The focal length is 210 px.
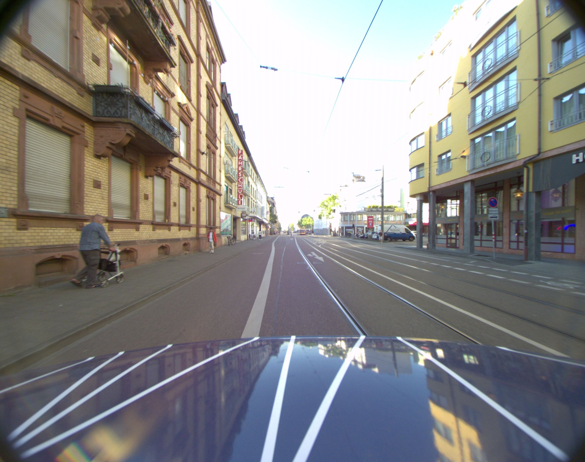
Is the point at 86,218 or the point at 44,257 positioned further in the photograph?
the point at 86,218

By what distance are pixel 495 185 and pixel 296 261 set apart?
15.9 m

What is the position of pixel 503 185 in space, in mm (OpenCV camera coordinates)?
(14560, -3334, 14224)

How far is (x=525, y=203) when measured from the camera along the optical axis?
1058cm

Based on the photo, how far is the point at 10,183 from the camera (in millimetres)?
4248

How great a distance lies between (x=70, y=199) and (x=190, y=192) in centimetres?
714

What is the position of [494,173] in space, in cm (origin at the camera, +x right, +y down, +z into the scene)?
(1179, -351, 1207)

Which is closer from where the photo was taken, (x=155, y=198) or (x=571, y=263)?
(x=155, y=198)

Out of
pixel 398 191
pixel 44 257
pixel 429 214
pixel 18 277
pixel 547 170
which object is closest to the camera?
pixel 18 277

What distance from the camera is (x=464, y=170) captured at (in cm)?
1399

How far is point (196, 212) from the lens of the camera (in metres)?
13.2

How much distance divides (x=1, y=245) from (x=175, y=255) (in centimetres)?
646

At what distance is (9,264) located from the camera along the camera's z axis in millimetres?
4189

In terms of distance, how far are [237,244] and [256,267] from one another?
1434 cm

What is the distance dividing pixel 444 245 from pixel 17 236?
2532 centimetres

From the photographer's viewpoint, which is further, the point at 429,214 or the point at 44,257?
the point at 429,214

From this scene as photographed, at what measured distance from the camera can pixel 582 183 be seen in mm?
10442

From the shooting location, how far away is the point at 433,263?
38.1 ft

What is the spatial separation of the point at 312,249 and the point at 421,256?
8.73m

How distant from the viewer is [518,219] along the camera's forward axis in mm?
13358

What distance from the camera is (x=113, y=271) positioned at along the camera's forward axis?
5263mm

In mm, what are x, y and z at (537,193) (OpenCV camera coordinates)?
(11938, -1926, 10056)

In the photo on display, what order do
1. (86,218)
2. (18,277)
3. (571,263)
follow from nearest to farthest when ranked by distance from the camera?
(18,277)
(86,218)
(571,263)
